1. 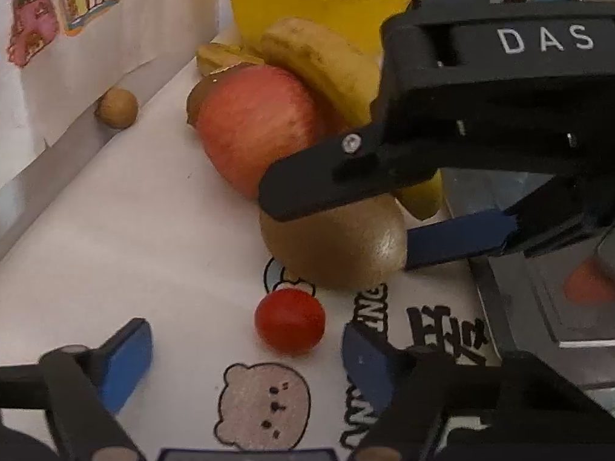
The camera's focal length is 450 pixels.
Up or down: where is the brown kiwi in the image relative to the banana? Down
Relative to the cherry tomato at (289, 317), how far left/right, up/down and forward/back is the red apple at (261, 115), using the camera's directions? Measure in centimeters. Left 0.8 cm, up 8.3 cm, forward 4.3 cm
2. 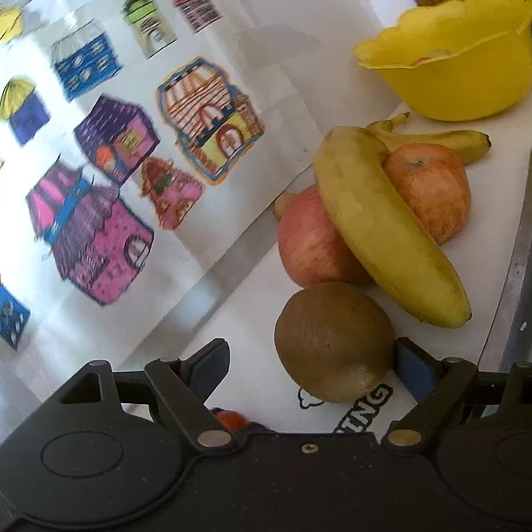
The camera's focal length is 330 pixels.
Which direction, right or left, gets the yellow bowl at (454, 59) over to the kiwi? Left
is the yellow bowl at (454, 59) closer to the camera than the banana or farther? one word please Farther
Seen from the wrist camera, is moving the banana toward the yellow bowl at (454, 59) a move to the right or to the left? Right
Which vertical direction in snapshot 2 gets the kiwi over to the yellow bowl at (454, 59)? Up
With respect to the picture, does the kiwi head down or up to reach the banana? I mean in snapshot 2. Up
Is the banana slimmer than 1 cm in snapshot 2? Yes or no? No
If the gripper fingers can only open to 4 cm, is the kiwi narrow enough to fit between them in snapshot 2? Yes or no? No
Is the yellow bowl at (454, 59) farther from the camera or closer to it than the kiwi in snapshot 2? Farther
